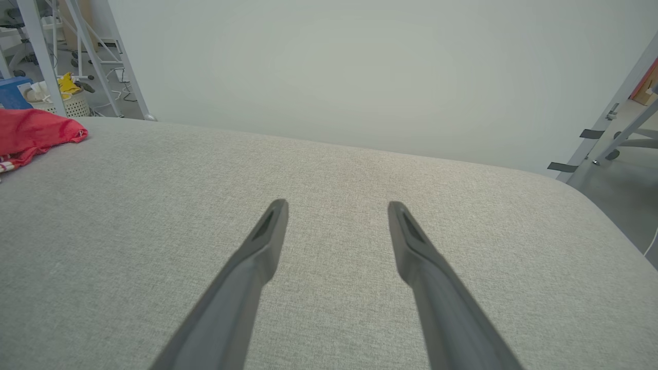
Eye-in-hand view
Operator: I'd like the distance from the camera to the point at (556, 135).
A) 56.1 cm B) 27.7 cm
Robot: A
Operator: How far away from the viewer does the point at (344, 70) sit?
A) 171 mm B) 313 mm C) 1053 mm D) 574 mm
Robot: D
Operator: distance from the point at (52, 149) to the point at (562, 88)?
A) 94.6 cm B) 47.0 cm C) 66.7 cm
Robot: A
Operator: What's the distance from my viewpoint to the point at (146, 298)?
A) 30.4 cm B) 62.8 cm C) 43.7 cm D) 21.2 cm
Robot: D
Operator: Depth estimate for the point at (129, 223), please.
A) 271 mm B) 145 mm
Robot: A
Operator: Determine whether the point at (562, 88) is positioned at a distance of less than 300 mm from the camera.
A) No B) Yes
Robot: A
